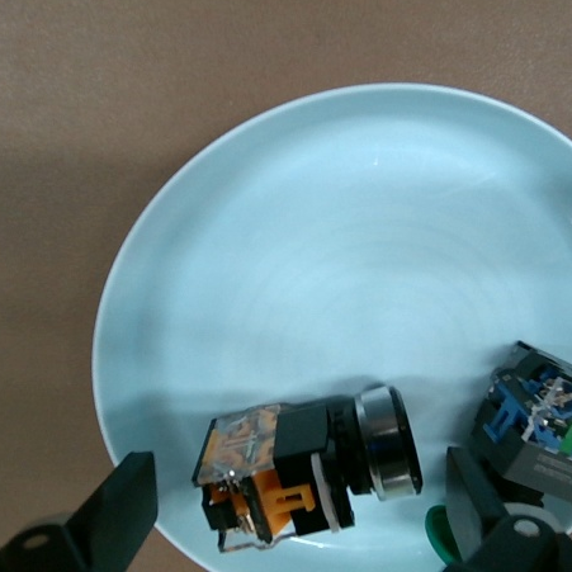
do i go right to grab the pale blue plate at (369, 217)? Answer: Yep
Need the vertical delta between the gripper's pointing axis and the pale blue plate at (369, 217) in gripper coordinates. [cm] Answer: up by 8.0
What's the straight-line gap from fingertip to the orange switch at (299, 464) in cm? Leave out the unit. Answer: 1.9
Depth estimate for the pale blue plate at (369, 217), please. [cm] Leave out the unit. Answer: 16.2
